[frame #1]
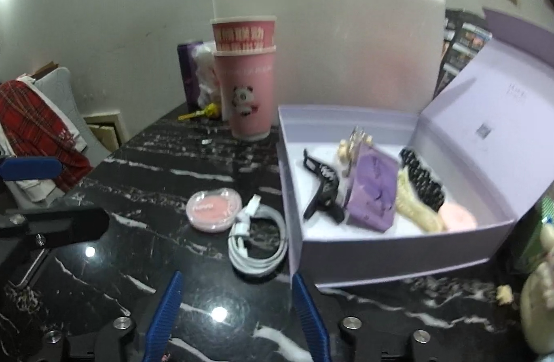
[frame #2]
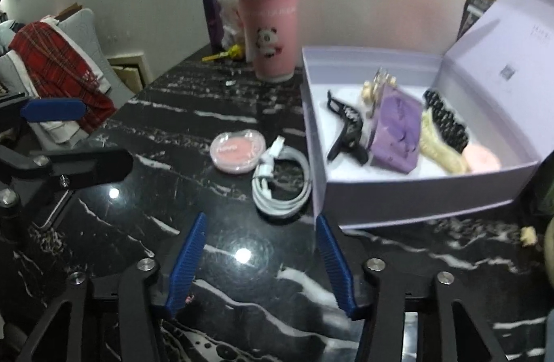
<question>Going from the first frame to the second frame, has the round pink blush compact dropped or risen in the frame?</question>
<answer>Risen</answer>
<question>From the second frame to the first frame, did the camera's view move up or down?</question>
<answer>Up</answer>
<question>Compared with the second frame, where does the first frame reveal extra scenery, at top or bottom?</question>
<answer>Top</answer>
